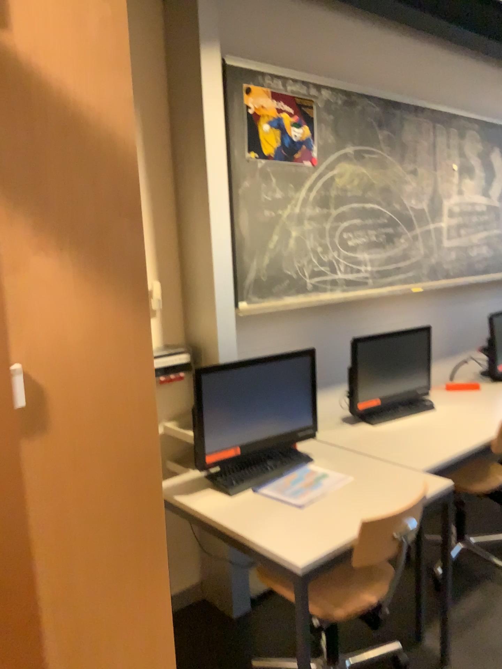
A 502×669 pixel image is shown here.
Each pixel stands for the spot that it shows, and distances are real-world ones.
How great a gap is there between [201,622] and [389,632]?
80 centimetres

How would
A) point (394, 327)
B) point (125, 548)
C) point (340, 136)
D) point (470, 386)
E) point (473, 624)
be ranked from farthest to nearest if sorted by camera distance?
point (394, 327)
point (470, 386)
point (340, 136)
point (473, 624)
point (125, 548)

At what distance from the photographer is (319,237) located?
2709mm

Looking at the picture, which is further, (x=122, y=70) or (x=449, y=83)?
(x=449, y=83)

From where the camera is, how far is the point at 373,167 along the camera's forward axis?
294cm

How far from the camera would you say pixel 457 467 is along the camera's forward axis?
2734 mm

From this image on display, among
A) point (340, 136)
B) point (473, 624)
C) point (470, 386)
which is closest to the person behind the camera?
point (473, 624)

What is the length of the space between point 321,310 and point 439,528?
4.06 feet

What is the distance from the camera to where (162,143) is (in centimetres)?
229

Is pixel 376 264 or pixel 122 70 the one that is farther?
pixel 376 264

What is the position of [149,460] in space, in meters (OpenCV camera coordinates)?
(-0.23, 0.30, 1.26)

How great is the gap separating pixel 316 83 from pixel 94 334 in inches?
78.8

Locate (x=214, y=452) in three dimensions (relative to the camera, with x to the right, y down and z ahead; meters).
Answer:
(-0.13, 0.47, 2.12)

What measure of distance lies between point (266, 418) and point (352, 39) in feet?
7.34

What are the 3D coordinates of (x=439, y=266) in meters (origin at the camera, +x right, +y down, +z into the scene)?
(1.15, -0.37, 3.41)

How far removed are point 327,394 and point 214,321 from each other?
106 cm

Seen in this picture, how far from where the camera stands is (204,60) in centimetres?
224

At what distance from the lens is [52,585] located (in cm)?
111

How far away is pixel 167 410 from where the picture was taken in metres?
2.54

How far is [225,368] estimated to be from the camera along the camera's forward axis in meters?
2.16

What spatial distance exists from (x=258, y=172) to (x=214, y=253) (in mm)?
430

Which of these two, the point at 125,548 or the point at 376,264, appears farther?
the point at 376,264

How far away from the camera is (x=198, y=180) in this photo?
7.58 ft
